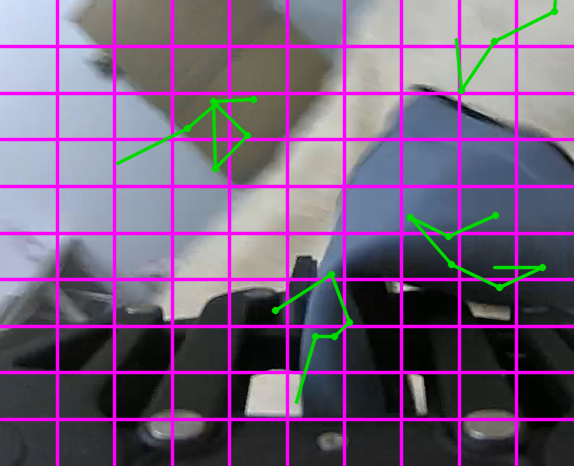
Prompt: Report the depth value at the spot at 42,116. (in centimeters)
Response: 152 cm

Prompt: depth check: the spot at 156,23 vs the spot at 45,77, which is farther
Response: the spot at 45,77

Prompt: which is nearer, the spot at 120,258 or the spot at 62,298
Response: the spot at 62,298

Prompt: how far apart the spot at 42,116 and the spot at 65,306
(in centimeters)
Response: 61 cm

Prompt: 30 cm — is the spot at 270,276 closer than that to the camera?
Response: no

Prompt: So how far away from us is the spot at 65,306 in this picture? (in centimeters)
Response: 131 cm

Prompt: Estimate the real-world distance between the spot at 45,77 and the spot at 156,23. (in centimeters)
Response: 57 cm

